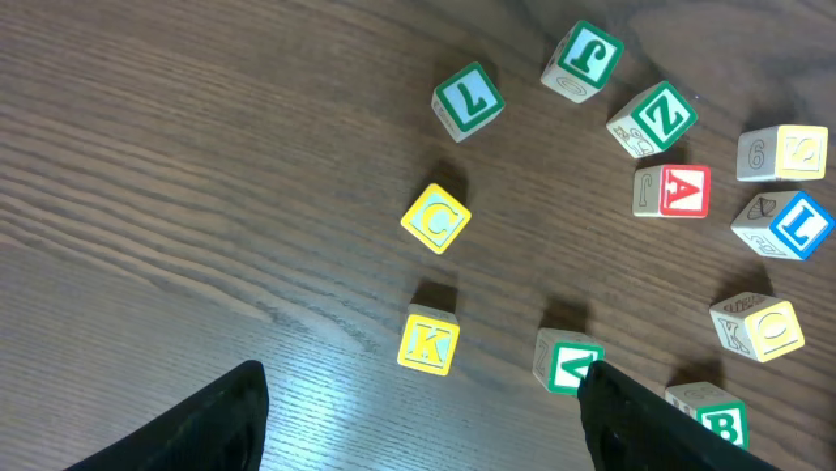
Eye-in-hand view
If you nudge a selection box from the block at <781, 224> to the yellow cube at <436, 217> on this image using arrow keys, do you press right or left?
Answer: Left
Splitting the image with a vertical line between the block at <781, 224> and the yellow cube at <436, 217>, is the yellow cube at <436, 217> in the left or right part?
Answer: Left
